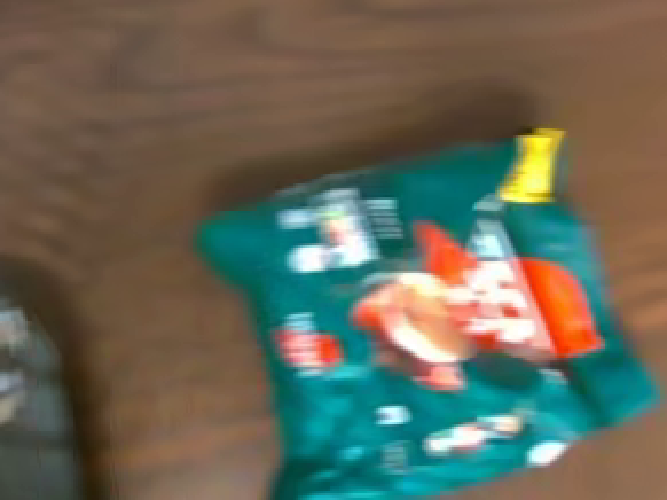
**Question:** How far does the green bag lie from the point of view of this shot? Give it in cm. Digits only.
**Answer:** 41.0

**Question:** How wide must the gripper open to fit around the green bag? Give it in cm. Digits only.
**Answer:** 21.2

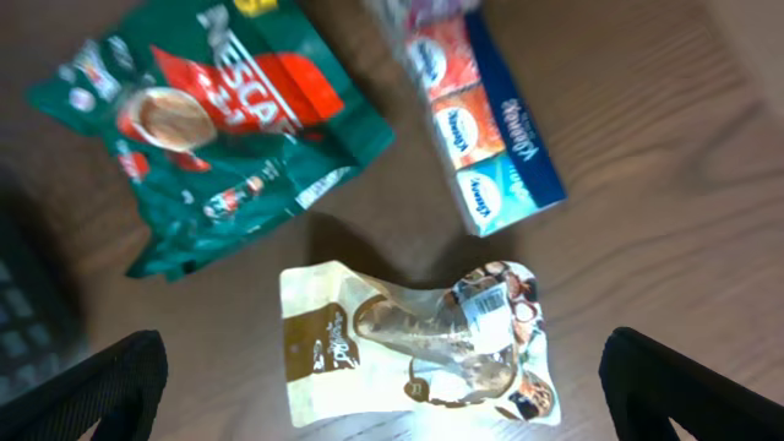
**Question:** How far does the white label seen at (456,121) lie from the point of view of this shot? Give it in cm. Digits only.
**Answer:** 28.7

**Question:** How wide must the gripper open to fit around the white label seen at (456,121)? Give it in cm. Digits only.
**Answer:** 2.5

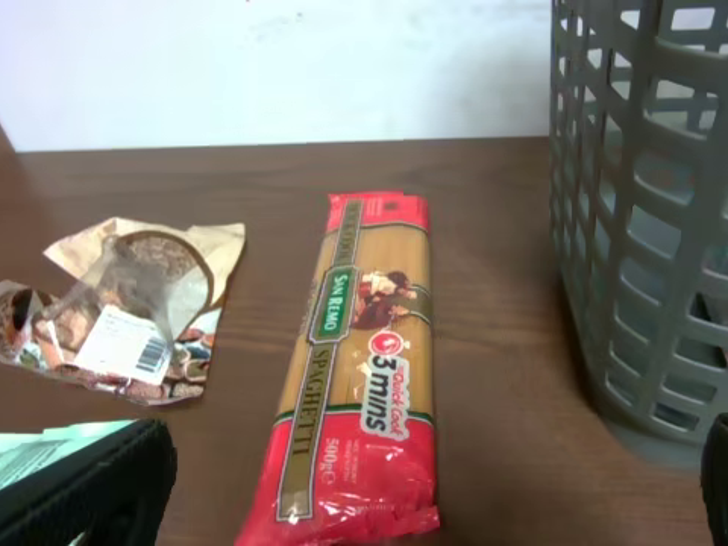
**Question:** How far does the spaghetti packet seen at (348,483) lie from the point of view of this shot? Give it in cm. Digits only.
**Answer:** 22.5

